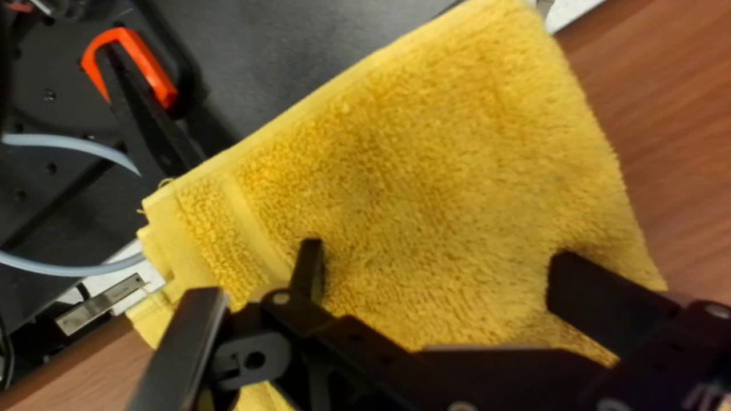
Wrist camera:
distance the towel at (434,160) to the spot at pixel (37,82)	20.6 cm
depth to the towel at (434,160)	14.3 cm
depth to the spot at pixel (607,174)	13.5 cm
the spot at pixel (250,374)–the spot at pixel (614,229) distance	12.0 cm
